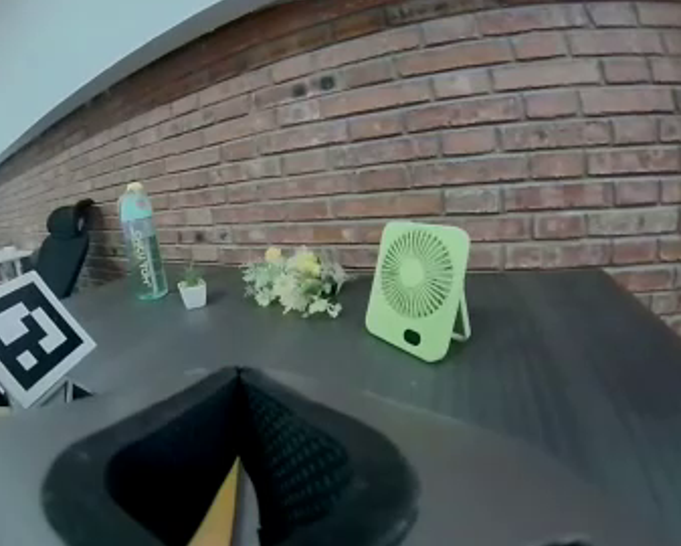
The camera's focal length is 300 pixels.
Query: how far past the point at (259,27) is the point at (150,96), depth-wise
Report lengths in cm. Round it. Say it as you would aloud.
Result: fifteen centimetres
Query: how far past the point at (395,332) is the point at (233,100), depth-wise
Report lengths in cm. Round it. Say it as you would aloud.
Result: twenty-six centimetres
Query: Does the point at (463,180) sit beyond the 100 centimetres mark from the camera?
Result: no
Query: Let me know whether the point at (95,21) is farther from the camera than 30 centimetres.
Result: yes
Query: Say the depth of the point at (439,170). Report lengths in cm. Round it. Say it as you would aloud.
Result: sixty-three centimetres
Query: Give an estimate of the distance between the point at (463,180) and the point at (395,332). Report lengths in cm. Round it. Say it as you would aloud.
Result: thirty-eight centimetres
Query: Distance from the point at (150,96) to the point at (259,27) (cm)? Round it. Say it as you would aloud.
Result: forty-five centimetres
